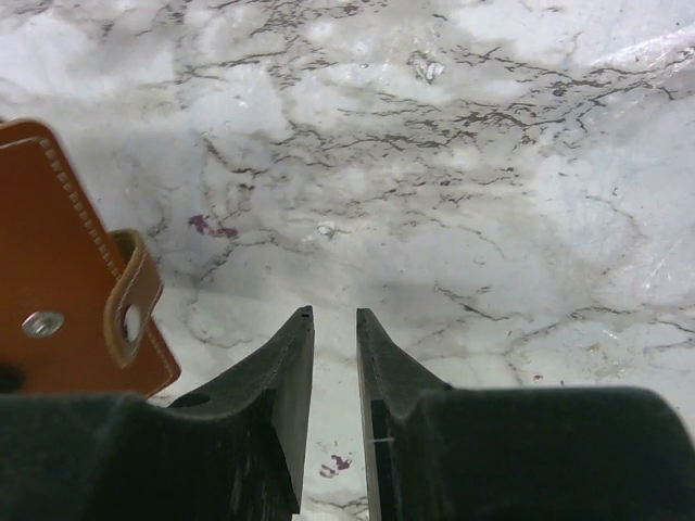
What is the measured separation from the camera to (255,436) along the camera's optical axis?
2.57 inches

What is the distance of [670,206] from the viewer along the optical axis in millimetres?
133

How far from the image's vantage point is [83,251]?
0.365 ft

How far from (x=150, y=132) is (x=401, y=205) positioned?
11.3cm

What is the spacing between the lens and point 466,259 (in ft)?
0.522

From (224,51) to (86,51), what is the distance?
0.067m

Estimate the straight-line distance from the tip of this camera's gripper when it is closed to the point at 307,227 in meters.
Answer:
0.044

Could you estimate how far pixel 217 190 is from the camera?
181 millimetres

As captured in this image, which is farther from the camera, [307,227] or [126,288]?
[307,227]

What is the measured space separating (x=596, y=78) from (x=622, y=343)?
0.091 metres

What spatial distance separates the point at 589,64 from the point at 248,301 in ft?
0.519

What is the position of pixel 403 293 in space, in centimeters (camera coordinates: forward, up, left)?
(17.1, -1.2, -2.1)

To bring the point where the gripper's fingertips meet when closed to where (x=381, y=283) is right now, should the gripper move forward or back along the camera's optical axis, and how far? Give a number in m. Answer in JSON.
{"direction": "forward", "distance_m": 0.024}

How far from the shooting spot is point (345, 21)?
144 millimetres

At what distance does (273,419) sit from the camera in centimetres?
7.8

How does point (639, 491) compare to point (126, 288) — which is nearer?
point (639, 491)

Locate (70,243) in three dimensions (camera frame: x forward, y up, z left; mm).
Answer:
(108, 5, 72)

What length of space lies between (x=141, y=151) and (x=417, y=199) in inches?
4.85

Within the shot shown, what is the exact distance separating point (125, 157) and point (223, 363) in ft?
0.353

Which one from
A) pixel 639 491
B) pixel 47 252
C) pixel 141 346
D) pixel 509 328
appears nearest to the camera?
pixel 639 491

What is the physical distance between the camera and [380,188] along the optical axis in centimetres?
16.0

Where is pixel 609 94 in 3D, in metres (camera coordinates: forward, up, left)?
(0.128, 0.051, -0.079)

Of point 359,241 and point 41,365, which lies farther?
point 359,241

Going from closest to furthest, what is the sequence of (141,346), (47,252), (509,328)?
(47,252), (141,346), (509,328)

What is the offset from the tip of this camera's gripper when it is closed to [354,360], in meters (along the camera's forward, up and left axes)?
(0.041, -0.024, -0.007)

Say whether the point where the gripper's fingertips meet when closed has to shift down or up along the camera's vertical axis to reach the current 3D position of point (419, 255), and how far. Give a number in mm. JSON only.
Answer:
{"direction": "up", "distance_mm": 23}

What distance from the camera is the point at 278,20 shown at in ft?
0.493
